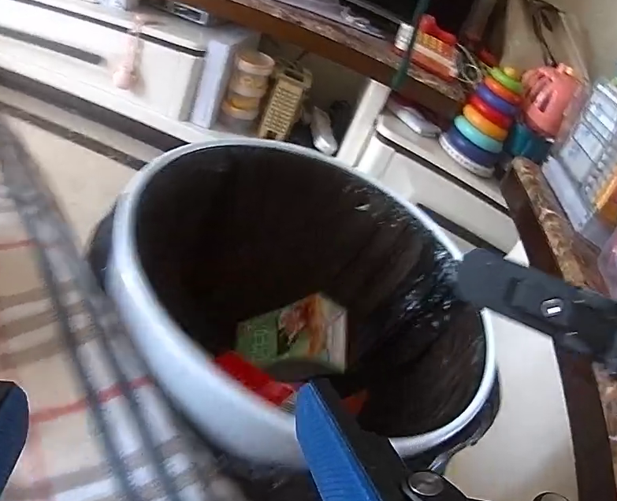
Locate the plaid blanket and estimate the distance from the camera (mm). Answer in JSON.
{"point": [24, 343], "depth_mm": 157}

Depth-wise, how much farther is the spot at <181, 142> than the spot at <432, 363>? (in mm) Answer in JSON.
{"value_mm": 857}

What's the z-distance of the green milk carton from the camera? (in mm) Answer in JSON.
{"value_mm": 339}

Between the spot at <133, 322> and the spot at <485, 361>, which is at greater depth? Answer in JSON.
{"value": "spot at <485, 361>"}

